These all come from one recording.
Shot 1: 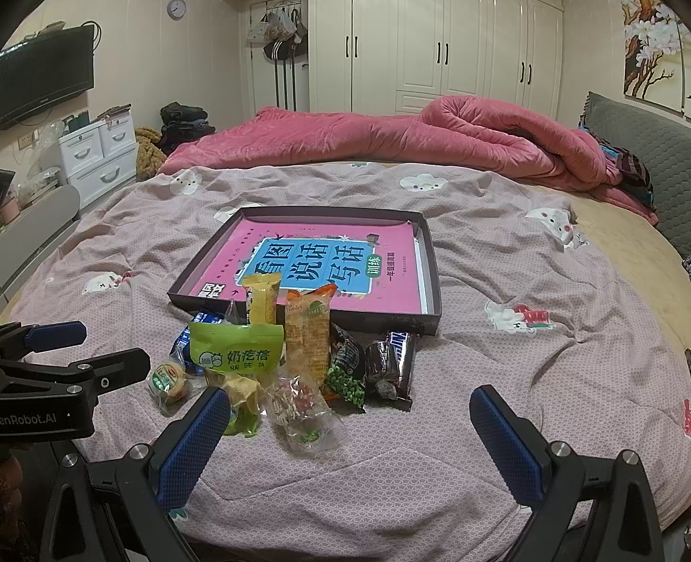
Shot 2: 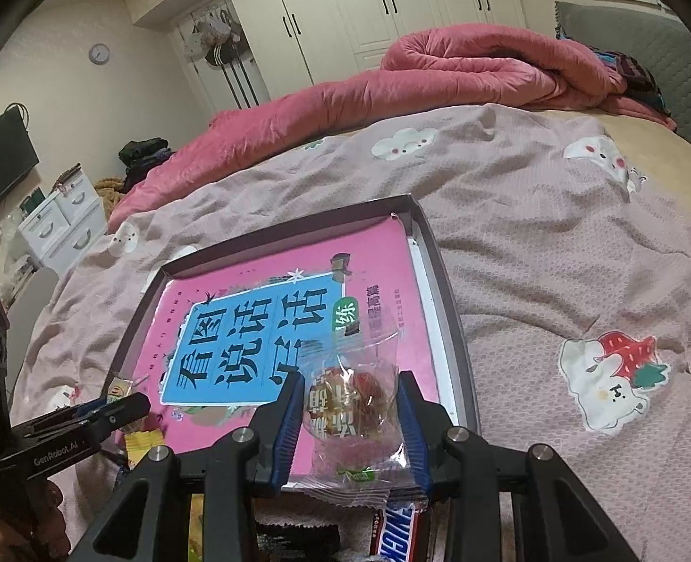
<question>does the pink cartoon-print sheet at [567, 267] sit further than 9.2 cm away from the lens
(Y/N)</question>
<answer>Y</answer>
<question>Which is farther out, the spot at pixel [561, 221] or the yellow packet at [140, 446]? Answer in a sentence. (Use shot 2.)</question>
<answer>It would be the spot at pixel [561, 221].</answer>
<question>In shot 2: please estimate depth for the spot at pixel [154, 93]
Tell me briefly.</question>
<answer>Roughly 185.8 cm.</answer>
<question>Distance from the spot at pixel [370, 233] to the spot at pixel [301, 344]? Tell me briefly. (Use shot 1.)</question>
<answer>Around 24.9 cm.</answer>
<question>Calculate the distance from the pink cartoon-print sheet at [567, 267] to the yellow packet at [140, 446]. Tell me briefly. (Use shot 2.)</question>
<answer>About 30.7 cm.</answer>
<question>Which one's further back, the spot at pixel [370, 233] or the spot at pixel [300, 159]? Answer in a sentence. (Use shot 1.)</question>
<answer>The more distant is the spot at pixel [300, 159].</answer>
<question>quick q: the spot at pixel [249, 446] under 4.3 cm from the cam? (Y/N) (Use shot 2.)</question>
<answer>N</answer>
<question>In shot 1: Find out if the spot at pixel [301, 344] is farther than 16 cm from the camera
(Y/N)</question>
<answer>Y</answer>
